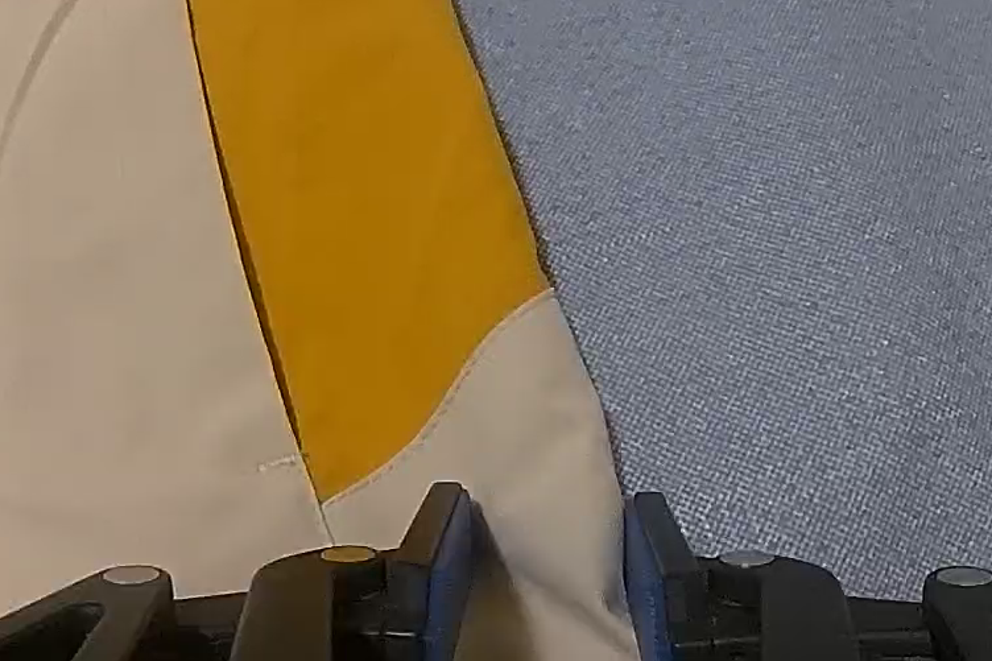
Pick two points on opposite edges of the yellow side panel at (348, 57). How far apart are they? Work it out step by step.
Real size: about 5.8 cm
Edges: (206, 99), (458, 25)
Size in pixels = sqrt((458 - 206)^2 + (99 - 25)^2) = 263 px
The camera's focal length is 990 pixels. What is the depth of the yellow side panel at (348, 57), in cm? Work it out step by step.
Distance = focal length * real size / size in pixels = 990 * 5.8 / 263 = 21.8 cm
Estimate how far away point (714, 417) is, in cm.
17.9
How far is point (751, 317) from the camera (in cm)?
19.0
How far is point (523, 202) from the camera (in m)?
0.191
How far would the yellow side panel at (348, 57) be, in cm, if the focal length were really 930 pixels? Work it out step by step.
Distance = focal length * real size / size in pixels = 930 * 5.8 / 263 = 20.5 cm
